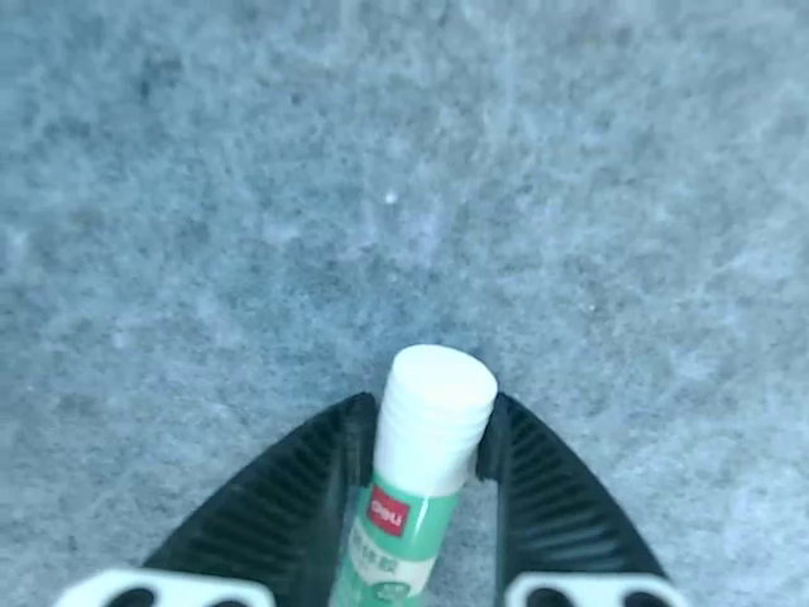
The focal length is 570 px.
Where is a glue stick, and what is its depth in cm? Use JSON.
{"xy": [439, 391], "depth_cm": 10.9}
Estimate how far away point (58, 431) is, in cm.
14.3
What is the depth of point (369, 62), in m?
0.109
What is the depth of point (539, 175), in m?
0.115
